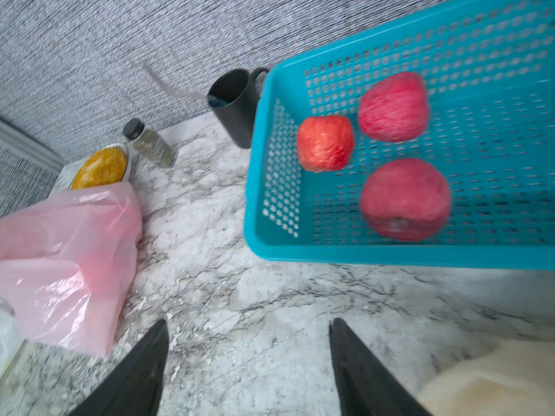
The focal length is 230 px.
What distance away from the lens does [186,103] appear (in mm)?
537

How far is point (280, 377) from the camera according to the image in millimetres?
264

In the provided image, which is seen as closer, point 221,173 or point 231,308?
point 231,308

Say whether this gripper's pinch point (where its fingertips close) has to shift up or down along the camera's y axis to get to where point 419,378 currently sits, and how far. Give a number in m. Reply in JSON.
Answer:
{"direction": "down", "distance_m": 0.095}

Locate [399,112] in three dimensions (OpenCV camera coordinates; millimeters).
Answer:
(134, -100, 276)

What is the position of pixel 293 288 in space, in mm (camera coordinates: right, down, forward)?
(18, 94, 301)

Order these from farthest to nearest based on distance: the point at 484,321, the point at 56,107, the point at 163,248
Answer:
the point at 56,107 > the point at 163,248 > the point at 484,321

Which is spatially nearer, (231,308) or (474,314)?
(474,314)

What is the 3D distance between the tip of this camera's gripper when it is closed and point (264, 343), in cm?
21.4

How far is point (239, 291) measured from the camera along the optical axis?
32.2 cm

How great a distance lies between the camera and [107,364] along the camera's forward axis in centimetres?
33.8

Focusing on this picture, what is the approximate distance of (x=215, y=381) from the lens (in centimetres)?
28.1

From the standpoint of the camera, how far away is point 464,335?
0.772 feet

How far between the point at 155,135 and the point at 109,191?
136 millimetres

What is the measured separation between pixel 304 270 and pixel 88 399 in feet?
0.869

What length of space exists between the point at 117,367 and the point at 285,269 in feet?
0.844

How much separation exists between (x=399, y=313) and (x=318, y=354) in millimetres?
93

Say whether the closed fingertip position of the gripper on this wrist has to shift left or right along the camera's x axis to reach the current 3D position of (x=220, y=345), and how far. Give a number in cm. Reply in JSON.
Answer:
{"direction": "left", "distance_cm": 6.4}

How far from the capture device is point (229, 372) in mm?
281

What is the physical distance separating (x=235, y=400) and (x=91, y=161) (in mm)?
521

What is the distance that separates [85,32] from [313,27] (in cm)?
44.6

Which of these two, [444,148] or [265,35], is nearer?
[444,148]

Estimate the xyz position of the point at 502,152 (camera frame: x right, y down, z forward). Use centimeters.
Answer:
(24.5, -5.7, 28.9)

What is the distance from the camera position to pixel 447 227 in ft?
0.899

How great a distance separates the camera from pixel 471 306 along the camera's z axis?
0.243m

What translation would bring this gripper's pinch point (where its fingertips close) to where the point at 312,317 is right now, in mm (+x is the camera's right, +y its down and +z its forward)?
(49, 70, 184)

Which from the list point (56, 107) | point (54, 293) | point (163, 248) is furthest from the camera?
point (56, 107)
